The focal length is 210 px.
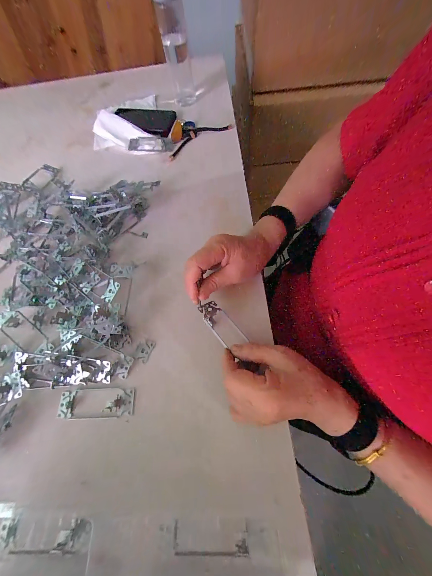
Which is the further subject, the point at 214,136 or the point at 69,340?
the point at 214,136

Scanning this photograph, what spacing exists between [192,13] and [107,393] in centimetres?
67.0

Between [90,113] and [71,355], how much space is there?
2.170ft

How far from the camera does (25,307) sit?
335mm

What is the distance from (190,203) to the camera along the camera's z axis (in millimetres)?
431

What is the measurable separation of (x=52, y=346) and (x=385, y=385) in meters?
0.438

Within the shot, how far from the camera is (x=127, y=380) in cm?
29.7

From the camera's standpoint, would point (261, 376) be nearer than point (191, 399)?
Yes

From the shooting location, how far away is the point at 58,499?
232 mm

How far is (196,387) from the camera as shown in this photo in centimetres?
28.4

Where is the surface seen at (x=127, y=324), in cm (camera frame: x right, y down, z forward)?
(-13.6, 5.7, 32.3)

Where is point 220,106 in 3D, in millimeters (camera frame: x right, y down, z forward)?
(12, -506, 584)

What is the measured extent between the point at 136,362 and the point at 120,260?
0.581 feet

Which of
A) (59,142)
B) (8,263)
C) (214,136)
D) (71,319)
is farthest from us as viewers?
(59,142)

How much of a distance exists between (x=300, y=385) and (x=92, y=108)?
0.815 m

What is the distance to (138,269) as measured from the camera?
0.343 m

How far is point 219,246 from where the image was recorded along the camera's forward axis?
27.3cm

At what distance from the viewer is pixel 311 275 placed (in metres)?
0.304

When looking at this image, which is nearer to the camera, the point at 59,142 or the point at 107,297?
the point at 107,297

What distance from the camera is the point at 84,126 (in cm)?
60.8

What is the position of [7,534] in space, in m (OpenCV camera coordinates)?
(-0.207, 0.245, 0.209)

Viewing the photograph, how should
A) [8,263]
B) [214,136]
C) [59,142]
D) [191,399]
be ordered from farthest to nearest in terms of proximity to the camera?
1. [59,142]
2. [214,136]
3. [8,263]
4. [191,399]

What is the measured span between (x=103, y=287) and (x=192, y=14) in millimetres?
531
